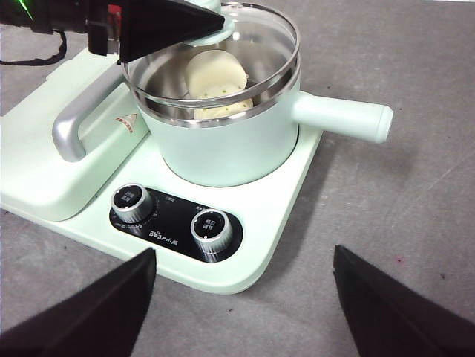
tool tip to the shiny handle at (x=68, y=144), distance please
25.7 centimeters.
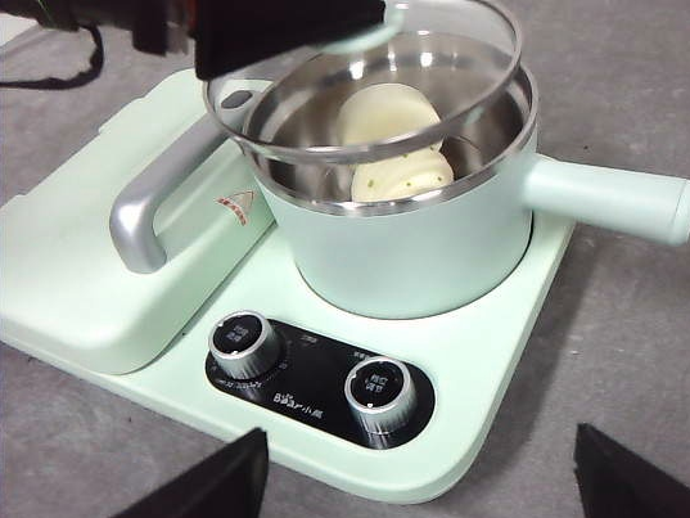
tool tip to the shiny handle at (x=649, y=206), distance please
19.5 centimeters.
